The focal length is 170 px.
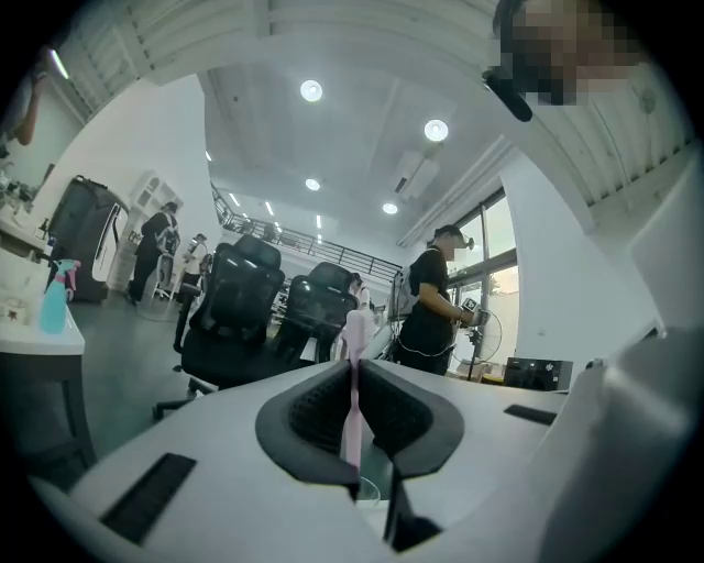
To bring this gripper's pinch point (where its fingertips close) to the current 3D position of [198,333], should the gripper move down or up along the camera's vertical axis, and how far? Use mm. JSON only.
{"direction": "down", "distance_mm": 244}

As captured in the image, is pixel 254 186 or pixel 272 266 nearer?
pixel 272 266

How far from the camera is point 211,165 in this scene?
5.125m

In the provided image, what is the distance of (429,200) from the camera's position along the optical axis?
195.20 inches

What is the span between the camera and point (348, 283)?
117.8cm

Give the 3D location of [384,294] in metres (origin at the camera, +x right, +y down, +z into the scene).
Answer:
(1.350, 0.622, 6.410)

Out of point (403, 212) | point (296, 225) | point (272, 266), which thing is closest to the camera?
point (272, 266)

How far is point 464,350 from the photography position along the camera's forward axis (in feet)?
9.628

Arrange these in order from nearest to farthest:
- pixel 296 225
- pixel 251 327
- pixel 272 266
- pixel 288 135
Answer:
pixel 251 327
pixel 272 266
pixel 288 135
pixel 296 225

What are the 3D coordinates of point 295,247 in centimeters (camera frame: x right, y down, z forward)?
(-217.2, -121.2, 638.4)

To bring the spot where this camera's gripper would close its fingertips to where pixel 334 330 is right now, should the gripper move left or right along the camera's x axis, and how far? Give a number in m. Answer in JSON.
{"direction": "left", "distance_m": 0.117}

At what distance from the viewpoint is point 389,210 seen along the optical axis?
5.492 metres

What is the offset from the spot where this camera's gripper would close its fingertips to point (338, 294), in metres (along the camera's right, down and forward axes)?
(-0.087, 0.054, 1.007)

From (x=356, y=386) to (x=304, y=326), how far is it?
877 mm

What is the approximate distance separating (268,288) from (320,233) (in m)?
5.932

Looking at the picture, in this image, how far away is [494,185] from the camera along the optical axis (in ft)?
9.697

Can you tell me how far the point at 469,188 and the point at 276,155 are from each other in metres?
6.250

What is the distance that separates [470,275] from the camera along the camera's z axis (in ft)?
11.151

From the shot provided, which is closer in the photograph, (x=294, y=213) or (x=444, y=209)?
(x=444, y=209)

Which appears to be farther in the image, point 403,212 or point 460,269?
point 403,212

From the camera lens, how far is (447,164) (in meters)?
3.621

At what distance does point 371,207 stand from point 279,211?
380.8 centimetres

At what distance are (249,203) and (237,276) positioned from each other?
723.1 cm

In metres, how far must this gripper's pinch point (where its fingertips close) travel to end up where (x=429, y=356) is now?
1.023

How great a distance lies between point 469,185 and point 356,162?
335.2 cm

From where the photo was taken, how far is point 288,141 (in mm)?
4321

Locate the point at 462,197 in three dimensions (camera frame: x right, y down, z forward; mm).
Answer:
(3095, -2232, 3800)
